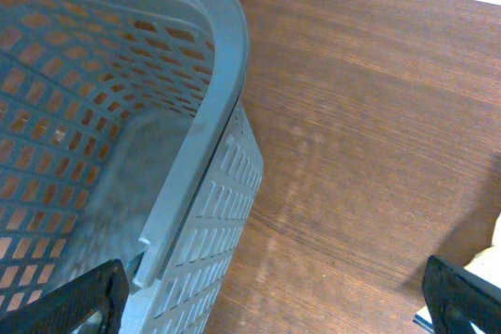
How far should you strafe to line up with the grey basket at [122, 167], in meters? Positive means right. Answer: -0.227
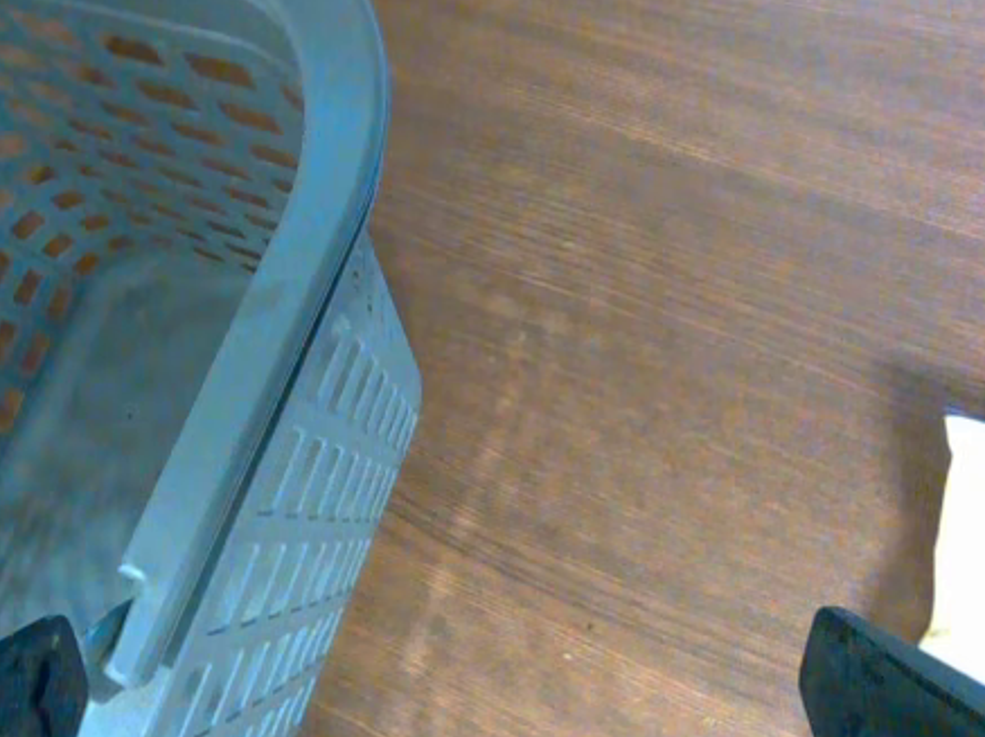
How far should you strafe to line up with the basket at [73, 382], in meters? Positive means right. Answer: -0.227
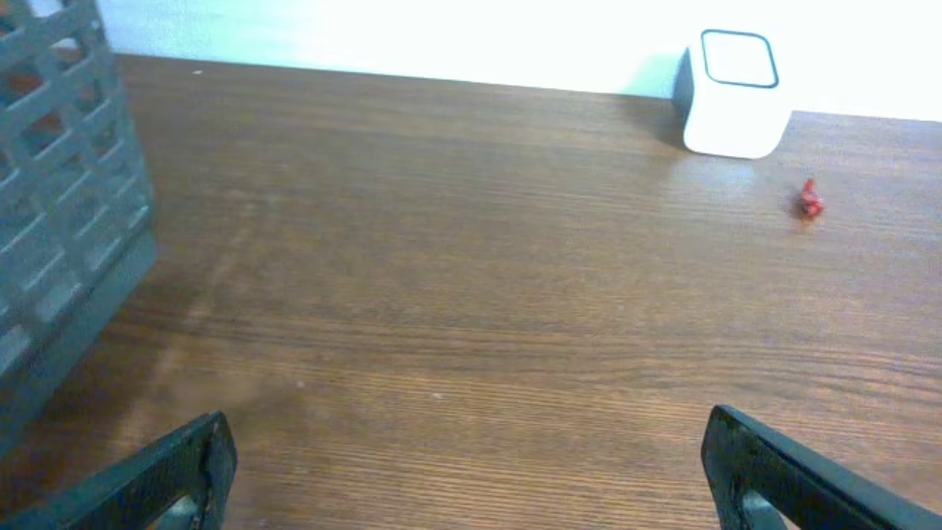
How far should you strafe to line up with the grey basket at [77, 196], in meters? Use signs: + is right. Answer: -0.201
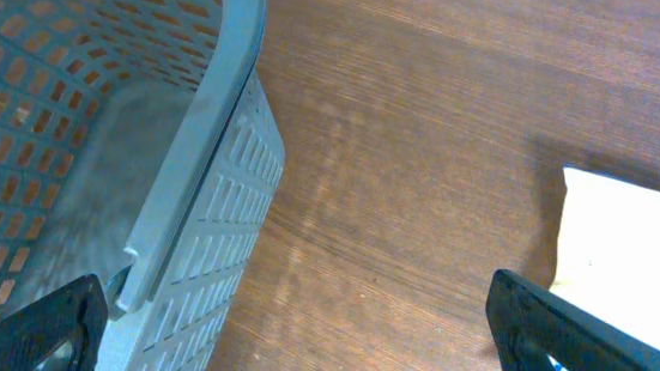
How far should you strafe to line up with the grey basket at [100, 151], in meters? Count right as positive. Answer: -0.227
